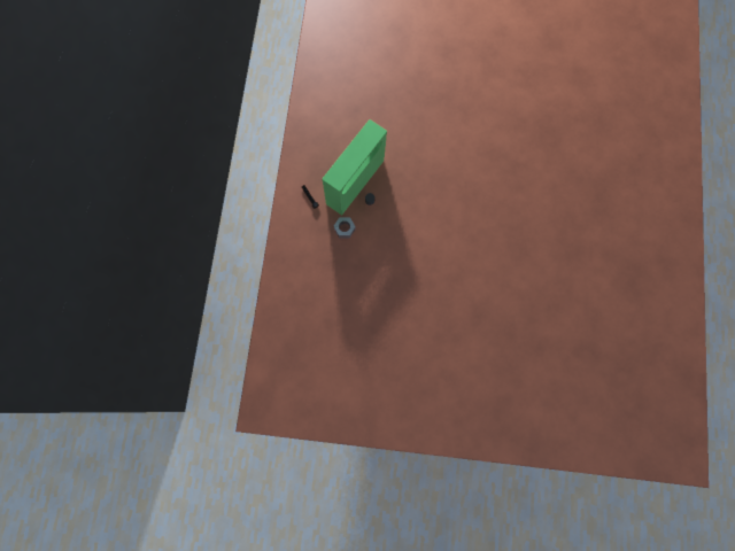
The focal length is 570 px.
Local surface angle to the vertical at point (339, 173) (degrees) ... 90 degrees
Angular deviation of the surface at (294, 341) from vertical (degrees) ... 90 degrees
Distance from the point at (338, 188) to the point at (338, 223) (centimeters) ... 9.9 cm
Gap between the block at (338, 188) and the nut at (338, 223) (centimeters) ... 1.0 cm
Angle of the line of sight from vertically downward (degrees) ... 13 degrees
